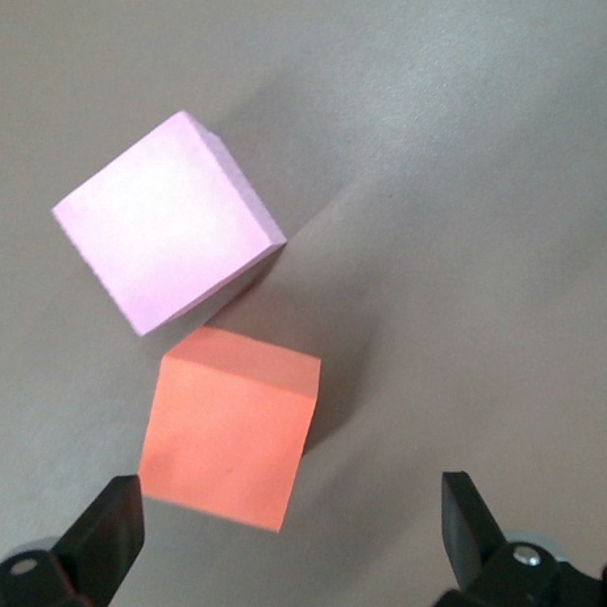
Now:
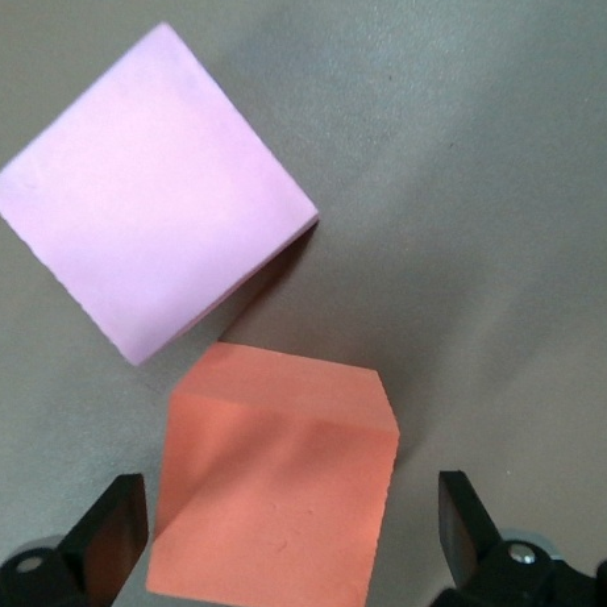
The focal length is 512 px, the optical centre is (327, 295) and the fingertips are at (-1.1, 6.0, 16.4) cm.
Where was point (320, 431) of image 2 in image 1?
[263, 394]
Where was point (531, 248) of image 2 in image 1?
[447, 275]
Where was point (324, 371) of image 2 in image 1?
[279, 355]
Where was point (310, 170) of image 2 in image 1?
[283, 205]
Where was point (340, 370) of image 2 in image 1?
[291, 355]
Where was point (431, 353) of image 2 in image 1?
[364, 348]
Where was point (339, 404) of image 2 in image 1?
[281, 378]
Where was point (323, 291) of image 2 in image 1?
[286, 295]
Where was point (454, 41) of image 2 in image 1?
[399, 119]
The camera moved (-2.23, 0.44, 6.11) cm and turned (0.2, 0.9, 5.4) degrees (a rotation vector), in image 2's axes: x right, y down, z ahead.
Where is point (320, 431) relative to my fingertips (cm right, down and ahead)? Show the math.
Match in image 1: (263, 394)
Lens distortion: small
Corrected for the turn = (263, 394) rotated by (-0.2, -0.9, -5.4) degrees = (264, 402)
Shift in x = 264 - 320 = -56 px
Pixels from centre = 264 - 327 = -63 px
Depth = (focal length * move right - pixels from centre * move ahead) / shift = (512 * (-2.23) - (-63) * 6.11) / (-56) = (-1141.76 - (-384.93)) / (-56) = -756.83 / (-56) = 13.5 cm
Right of the camera = (x - centre x) * depth / focal length = (320 - 327) * 13.5 / 512 = -0.2 cm
Down from the camera = (y - centre y) * depth / focal length = (431 - 295) * 13.5 / 512 = 3.6 cm
From the fingertips = (right, down, depth) - fingertips = (-0.2, 3.6, 13.5) - (-1.1, 6.0, 16.4) = (0.9, -2.4, -2.9) cm
Would closing now pinch that exact spot? no
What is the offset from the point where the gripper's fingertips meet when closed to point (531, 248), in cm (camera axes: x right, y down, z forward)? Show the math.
Match in image 1: (447, 275)
Lens distortion: small
Corrected for the turn = (447, 275) rotated by (-0.2, -0.9, -5.4) degrees = (436, 266)
Shift in x = 436 - 531 = -95 px
Pixels from centre = 436 - 327 = 109 px
Depth = (focal length * move right - pixels from centre * move ahead) / shift = (512 * (-2.23) - 109 * 6.11) / (-95) = (-1141.76 - 665.99) / (-95) = -1807.75 / (-95) = 19.0 cm
Right of the camera = (x - centre x) * depth / focal length = (531 - 327) * 19.0 / 512 = 7.6 cm
Down from the camera = (y - centre y) * depth / focal length = (248 - 295) * 19.0 / 512 = -1.7 cm
From the fingertips = (right, down, depth) - fingertips = (7.6, -1.7, 19.0) - (-1.1, 6.0, 16.4) = (8.7, -7.7, 2.6) cm
Would closing now pinch that exact spot? no
